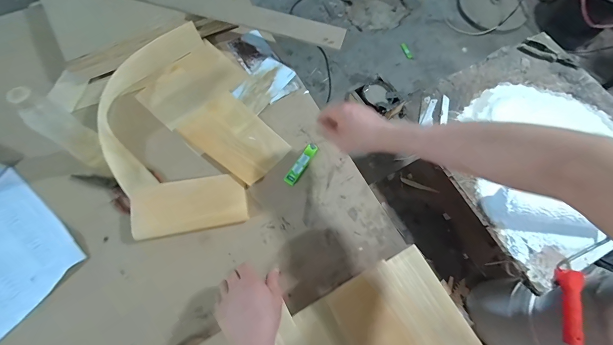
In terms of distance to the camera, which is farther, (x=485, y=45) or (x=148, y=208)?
(x=485, y=45)

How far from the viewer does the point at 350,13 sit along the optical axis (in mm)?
1958

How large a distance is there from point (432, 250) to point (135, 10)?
0.997 metres

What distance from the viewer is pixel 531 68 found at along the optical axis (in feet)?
2.737

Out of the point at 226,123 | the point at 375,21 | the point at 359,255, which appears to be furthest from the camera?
the point at 375,21

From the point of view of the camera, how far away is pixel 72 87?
0.730 meters

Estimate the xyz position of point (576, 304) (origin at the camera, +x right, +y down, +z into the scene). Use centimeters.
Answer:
(56.3, 27.5, 59.7)

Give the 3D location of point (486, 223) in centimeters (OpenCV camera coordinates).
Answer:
(43.8, 12.4, 69.4)

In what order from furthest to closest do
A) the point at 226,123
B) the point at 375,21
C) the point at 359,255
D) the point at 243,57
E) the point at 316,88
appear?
1. the point at 375,21
2. the point at 316,88
3. the point at 243,57
4. the point at 226,123
5. the point at 359,255

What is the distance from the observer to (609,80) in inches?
70.71

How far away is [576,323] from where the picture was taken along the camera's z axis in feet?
1.938

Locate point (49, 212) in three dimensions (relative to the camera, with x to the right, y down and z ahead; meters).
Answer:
(-0.568, 0.088, 0.632)

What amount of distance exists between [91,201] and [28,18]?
25.85 inches

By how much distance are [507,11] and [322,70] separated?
129.2cm

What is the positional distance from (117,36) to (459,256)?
1.060m

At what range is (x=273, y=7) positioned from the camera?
6.955 ft

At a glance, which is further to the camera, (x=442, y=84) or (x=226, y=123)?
(x=442, y=84)

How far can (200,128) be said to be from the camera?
2.280 ft

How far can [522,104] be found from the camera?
0.791 meters

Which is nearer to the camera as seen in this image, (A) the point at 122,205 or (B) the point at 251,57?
(A) the point at 122,205

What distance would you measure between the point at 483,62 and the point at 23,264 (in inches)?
49.00

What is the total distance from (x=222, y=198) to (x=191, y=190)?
0.075 meters

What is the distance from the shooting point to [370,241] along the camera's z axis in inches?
23.86
